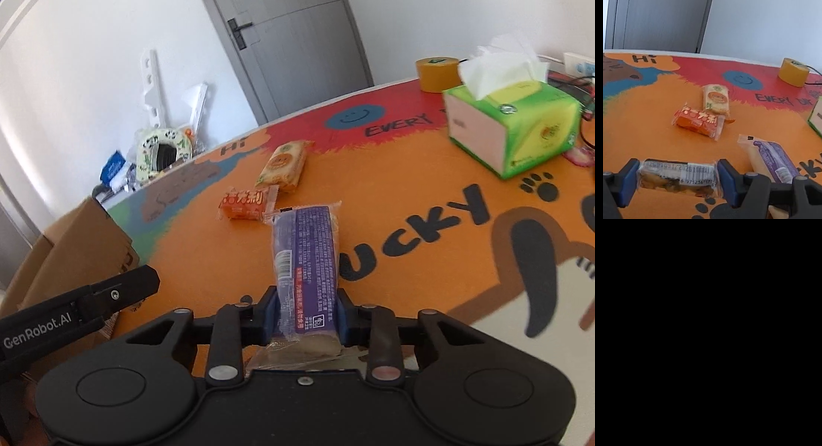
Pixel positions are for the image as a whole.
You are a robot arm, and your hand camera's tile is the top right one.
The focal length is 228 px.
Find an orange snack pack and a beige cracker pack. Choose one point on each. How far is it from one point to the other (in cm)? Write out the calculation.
Orange snack pack: pixel (699, 121), depth ≈ 28.5 cm
Beige cracker pack: pixel (715, 100), depth ≈ 32.9 cm
Difference across the image ≈ 4.1 cm
Depth difference = 32.9 - 28.5 = 4.4 cm
Total distance = √(difference across the image² + depth difference²) = √(4.1² + 4.4²) = 6.0 cm
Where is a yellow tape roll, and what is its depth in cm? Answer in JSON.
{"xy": [793, 72], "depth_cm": 51.2}
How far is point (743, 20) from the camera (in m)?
1.370
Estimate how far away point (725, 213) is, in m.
0.199
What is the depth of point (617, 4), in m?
1.606
